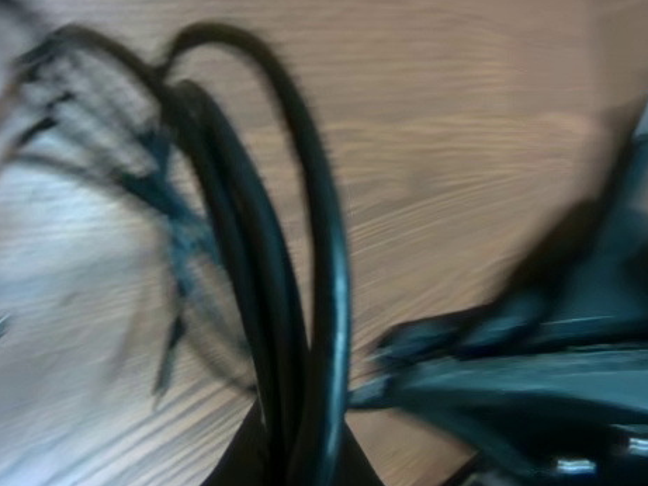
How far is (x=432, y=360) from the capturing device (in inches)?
4.29

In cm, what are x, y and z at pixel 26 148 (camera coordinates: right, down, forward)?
(-16.0, -5.1, 23.6)

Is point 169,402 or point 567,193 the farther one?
point 567,193

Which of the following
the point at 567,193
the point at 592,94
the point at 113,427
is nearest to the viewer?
the point at 113,427

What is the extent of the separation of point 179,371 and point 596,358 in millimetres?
247

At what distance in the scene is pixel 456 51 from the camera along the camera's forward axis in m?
0.505

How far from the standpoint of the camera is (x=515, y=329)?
0.361 ft

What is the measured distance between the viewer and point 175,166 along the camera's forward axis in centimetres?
29.1

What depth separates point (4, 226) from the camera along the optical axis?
0.229 metres

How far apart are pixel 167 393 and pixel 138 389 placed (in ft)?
0.064

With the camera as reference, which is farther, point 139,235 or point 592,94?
point 592,94

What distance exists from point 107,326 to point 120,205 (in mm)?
72

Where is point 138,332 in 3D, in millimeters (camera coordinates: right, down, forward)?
(-113, 54, 273)

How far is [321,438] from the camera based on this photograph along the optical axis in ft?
0.185

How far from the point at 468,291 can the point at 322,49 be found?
0.976 ft

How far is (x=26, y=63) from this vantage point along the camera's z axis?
23.7cm

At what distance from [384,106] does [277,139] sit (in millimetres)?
131

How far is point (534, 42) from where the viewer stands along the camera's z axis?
24.83 inches

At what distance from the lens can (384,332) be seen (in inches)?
15.80

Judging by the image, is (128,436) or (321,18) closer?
(128,436)

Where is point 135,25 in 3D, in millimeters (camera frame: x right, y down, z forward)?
(-117, -134, 277)

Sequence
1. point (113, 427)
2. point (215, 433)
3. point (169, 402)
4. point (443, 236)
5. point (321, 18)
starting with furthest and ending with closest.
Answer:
point (443, 236) > point (321, 18) > point (215, 433) > point (169, 402) > point (113, 427)

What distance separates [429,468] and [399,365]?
408 millimetres
